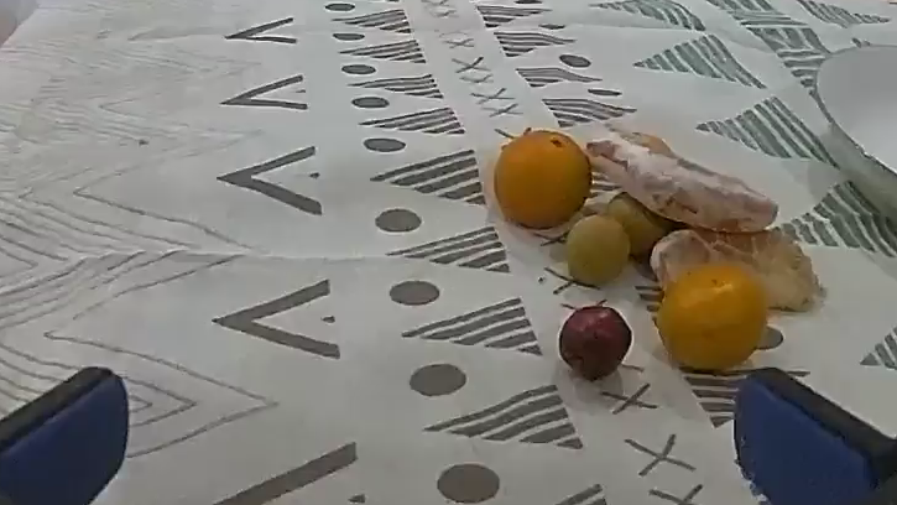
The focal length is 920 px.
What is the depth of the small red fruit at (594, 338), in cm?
31.5
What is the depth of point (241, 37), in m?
0.528
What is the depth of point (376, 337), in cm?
32.1
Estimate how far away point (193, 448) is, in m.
0.264
